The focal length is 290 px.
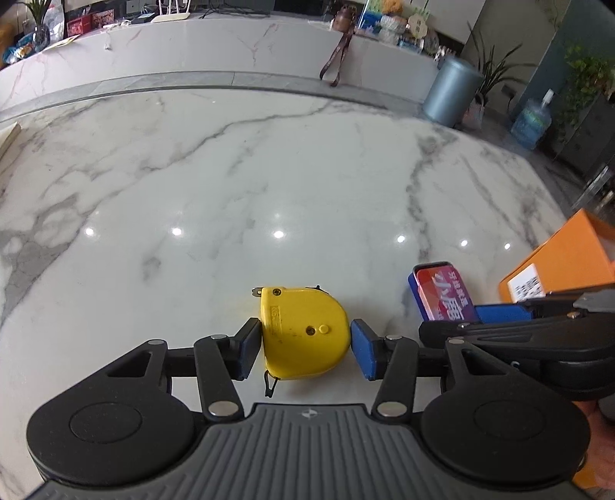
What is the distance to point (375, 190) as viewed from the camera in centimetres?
26.7

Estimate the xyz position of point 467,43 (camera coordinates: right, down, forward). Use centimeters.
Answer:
(107.8, -144.2, 131.4)

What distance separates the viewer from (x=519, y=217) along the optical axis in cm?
31.9

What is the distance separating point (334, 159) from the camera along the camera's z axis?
0.923ft

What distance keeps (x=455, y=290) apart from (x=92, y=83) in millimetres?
1870

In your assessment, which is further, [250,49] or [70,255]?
[250,49]

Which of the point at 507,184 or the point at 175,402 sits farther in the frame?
the point at 507,184

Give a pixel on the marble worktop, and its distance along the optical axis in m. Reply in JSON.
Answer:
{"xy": [231, 173], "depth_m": 0.240}

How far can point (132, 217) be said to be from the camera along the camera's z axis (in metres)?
0.193

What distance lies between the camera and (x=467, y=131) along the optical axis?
1.471 meters

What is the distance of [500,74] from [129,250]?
85.38 inches

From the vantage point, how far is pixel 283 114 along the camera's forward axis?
1.029ft

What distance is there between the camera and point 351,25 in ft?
3.653

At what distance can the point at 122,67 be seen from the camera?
3.425ft

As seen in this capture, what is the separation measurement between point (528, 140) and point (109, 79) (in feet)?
9.920

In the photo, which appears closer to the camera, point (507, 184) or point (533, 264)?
point (533, 264)

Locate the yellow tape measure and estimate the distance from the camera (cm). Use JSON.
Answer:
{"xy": [304, 335], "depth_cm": 14.5}

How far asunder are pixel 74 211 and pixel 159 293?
0.403ft

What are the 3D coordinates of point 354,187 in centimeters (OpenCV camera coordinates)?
(4.3, -6.5, 26.4)
